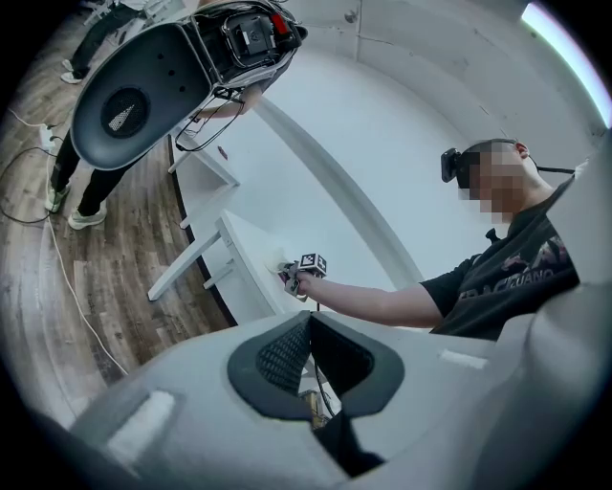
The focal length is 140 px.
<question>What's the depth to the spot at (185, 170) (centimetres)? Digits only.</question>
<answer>132.2</answer>
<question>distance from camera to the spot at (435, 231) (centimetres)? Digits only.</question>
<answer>85.2</answer>
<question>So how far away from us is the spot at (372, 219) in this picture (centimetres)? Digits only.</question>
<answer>103.9</answer>
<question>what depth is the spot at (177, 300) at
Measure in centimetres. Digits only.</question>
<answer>75.5</answer>
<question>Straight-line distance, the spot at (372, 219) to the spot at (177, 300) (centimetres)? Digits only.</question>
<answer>152.2</answer>
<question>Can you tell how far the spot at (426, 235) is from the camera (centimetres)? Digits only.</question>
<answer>85.4</answer>
